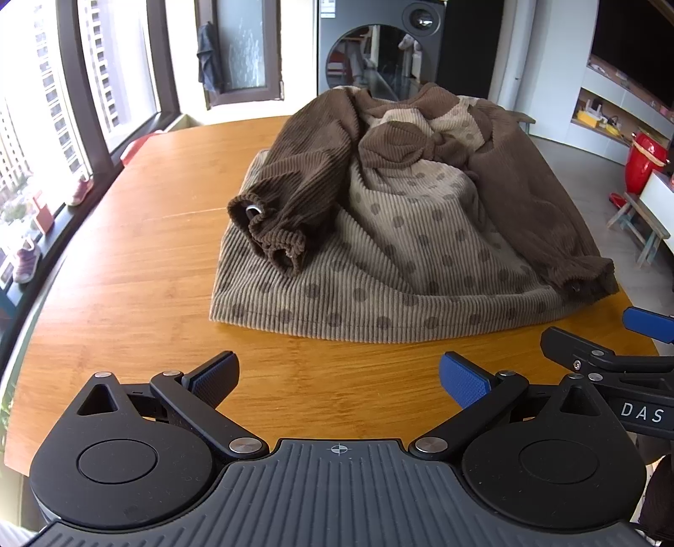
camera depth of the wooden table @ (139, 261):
23.2cm.
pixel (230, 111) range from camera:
144.3cm.
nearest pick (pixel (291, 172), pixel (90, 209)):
Pixel (291, 172).
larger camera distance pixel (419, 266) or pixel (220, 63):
Pixel (220, 63).
